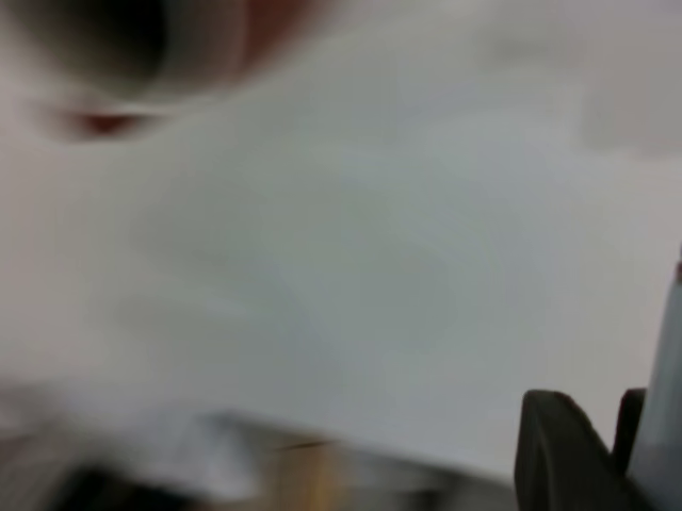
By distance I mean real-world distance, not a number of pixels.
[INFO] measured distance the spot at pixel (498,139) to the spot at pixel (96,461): 42.2 centimeters
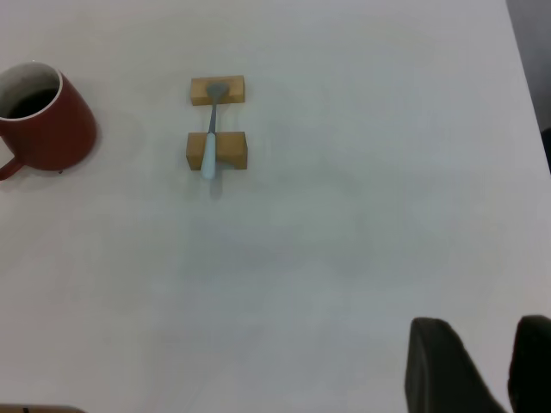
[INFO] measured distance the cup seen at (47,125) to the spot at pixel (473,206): 42.9 centimeters
